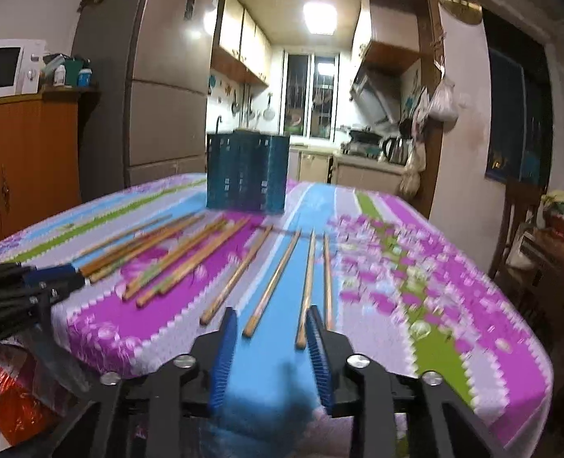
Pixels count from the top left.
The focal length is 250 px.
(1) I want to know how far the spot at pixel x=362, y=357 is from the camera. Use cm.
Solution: approx. 7.6cm
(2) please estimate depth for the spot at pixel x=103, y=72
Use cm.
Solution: approx. 72.8cm
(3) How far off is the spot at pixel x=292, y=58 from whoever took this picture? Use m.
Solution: approx. 3.086m
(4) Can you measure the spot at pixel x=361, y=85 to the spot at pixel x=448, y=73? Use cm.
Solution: approx. 137.1cm
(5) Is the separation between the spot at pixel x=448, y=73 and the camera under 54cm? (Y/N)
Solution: N
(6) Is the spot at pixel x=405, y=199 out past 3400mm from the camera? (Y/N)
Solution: N
